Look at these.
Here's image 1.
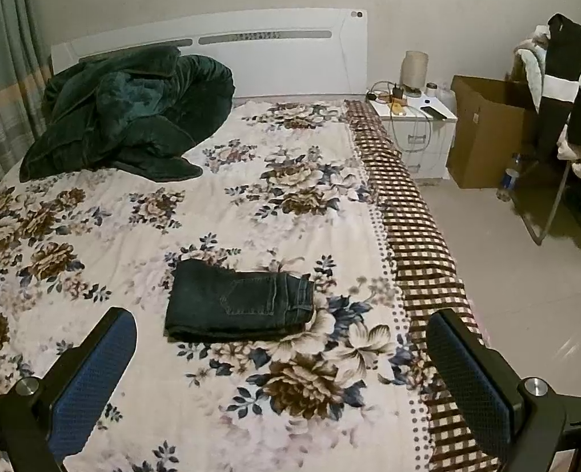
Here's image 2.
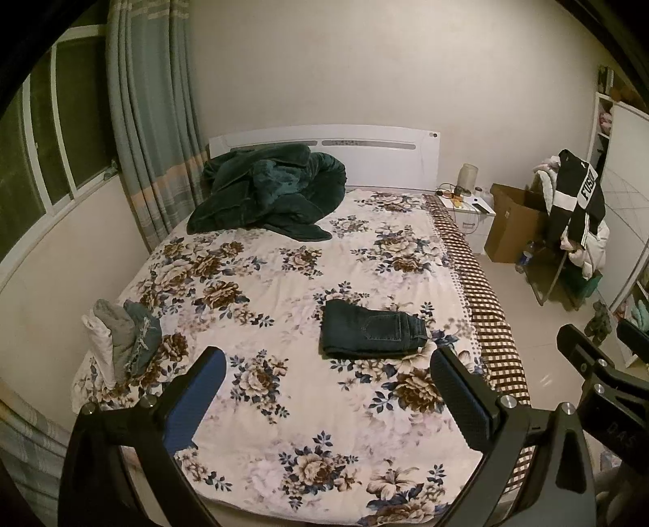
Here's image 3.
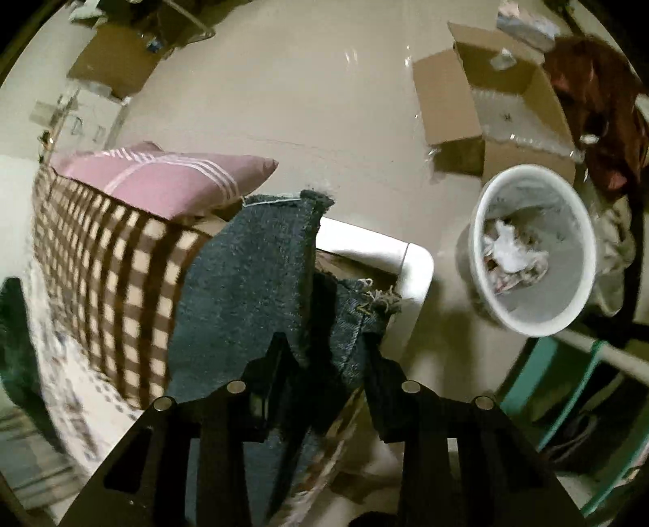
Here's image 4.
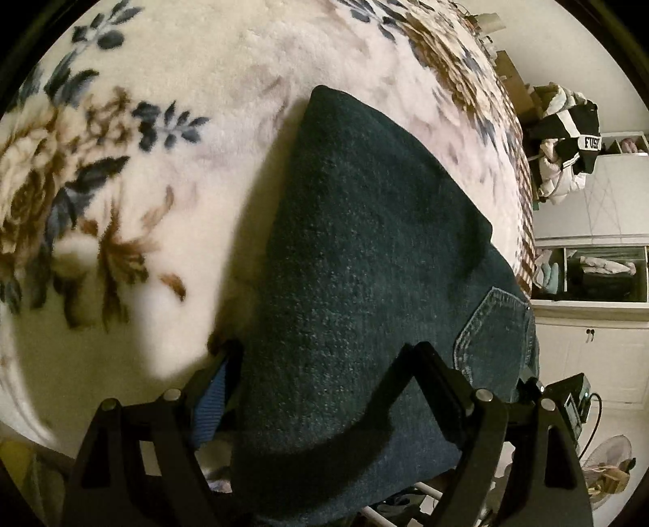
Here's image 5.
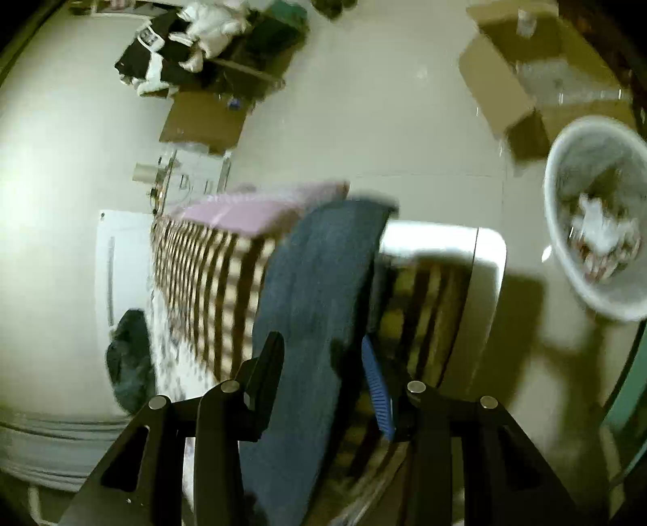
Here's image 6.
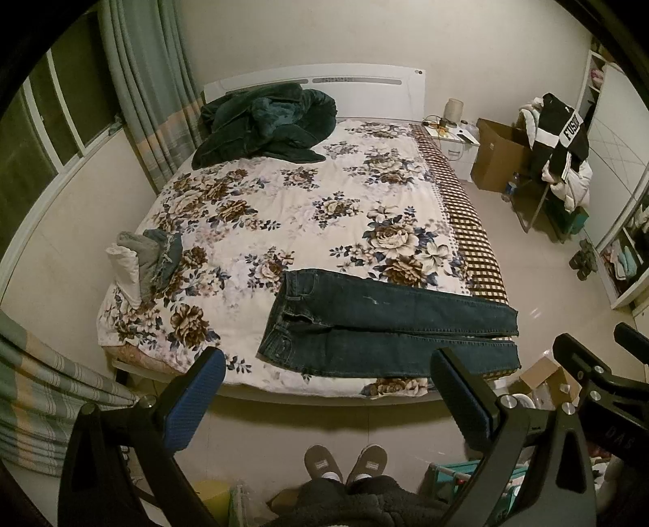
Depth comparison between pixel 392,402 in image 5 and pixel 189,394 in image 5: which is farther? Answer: Pixel 189,394 in image 5
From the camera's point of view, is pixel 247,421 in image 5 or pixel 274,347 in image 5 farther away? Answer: Pixel 274,347 in image 5
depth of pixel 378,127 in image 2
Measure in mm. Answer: 1574 mm
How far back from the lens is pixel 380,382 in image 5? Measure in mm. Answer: 84 mm
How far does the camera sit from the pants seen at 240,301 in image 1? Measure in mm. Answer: 775 mm
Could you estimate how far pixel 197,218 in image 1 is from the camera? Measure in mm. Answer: 1039 mm
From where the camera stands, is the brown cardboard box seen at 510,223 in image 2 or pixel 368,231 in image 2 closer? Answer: Pixel 368,231 in image 2
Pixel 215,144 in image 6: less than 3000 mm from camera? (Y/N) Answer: Y
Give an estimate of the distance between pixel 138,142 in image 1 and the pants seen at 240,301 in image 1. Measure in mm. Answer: 796 mm
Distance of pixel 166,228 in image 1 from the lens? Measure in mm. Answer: 1009 mm
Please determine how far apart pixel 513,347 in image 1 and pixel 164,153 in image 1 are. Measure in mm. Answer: 1619 mm
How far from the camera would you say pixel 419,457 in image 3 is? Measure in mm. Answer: 42 mm
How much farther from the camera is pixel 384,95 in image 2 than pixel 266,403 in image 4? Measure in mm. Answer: 1349 mm
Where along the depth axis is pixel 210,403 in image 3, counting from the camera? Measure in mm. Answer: 61 mm
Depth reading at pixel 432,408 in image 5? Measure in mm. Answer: 64 mm
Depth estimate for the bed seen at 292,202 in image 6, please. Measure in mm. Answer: 1087 mm
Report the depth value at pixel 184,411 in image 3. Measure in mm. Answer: 61 mm
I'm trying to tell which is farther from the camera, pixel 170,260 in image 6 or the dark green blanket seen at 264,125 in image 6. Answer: The dark green blanket seen at 264,125 in image 6
